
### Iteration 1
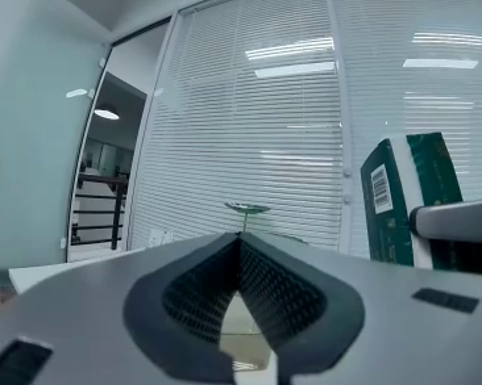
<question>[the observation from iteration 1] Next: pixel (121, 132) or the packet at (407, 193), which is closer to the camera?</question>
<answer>the packet at (407, 193)</answer>
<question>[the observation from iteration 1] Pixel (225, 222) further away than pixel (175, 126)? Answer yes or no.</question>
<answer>no</answer>

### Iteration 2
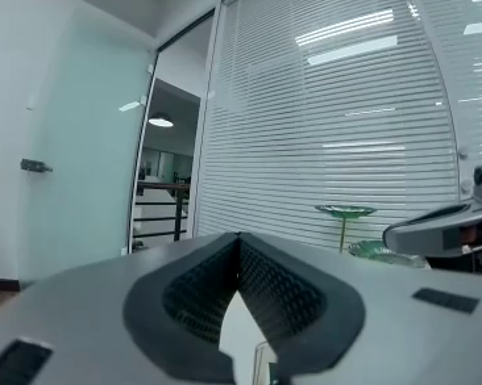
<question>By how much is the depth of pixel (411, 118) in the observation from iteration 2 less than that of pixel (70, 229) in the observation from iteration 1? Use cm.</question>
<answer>105.7 cm</answer>
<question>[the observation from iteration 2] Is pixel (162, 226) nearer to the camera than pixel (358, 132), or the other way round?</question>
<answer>pixel (358, 132)</answer>
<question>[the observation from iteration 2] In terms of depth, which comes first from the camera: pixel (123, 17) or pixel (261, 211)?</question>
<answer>pixel (261, 211)</answer>
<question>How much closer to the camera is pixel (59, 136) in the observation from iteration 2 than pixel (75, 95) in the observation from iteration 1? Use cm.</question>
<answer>19.0 cm</answer>
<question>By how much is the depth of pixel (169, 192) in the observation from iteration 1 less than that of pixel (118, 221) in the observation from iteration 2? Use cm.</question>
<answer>60.4 cm</answer>
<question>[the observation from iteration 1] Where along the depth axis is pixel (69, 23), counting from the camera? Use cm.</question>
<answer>approx. 103.0 cm</answer>
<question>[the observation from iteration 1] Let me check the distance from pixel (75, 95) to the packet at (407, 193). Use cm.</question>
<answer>approx. 223.4 cm</answer>
